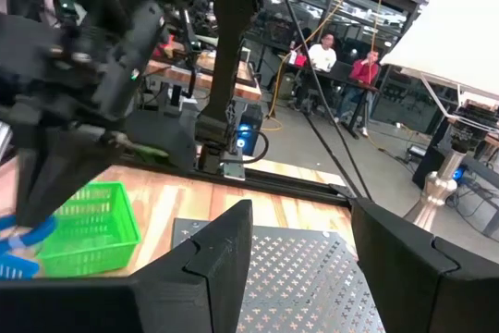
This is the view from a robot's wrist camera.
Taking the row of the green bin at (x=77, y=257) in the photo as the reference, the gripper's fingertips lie above it.
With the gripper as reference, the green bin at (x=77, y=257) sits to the left.
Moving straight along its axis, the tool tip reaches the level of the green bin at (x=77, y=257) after 196 millimeters.
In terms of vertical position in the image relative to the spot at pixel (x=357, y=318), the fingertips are further up.
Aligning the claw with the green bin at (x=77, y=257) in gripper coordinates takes 250 millimeters left and 171 millimeters down.
